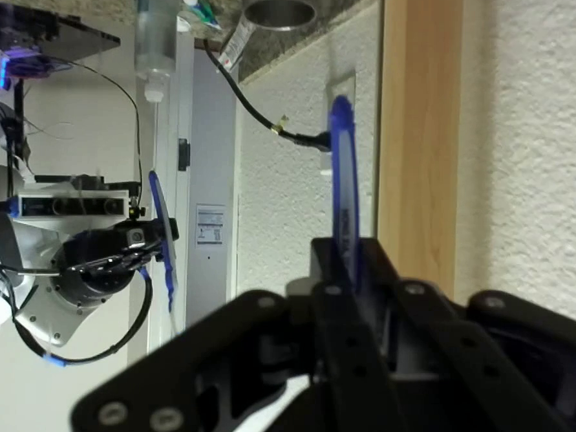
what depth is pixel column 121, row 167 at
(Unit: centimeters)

174.4 cm.

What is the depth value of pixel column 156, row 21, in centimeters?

62.5 cm.

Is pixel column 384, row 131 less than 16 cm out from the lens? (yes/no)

No.

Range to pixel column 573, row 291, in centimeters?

33.4 cm.

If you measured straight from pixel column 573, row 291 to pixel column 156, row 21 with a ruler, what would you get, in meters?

0.565 m.

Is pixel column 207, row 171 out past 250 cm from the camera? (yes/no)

No.

